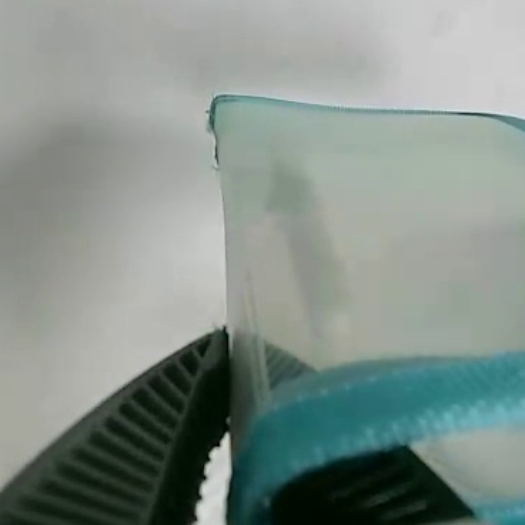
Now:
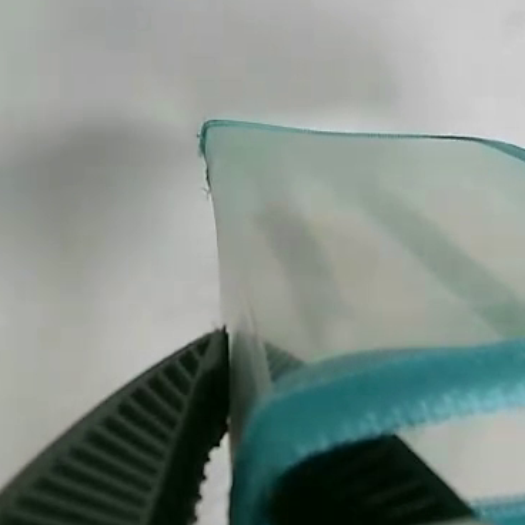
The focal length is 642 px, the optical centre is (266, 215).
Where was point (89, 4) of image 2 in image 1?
[27, 38]
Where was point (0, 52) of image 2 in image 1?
out of view
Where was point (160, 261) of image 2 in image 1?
[118, 283]
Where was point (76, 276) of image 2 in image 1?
[34, 306]
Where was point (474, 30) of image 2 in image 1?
[407, 30]
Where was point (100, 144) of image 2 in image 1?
[49, 174]
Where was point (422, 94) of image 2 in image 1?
[363, 96]
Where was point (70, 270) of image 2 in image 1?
[28, 300]
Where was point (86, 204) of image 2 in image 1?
[39, 234]
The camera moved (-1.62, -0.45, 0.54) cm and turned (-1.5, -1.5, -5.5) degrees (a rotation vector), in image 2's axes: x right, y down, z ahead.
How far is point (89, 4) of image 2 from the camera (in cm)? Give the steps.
Match in image 1: (27, 38)
Lens distortion: small
Corrected for the turn = (27, 38) rotated by (1.5, 1.5, 5.5) degrees = (63, 0)
Parallax in x = 63 - 89 = -26 px
Pixels from centre = 63 - 266 = -203 px
Depth = (focal length × move right - pixels from centre × move ahead) / parallax = (642 × (-1.62) - (-203) × 0.54) / (-26) = (-1040.04 - (-109.62)) / (-26) = -930.42 / (-26) = 35.8 cm
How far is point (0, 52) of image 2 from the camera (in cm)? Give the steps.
Match in image 1: out of view, so can't triangulate
Estimated depth ≈ 34.2 cm
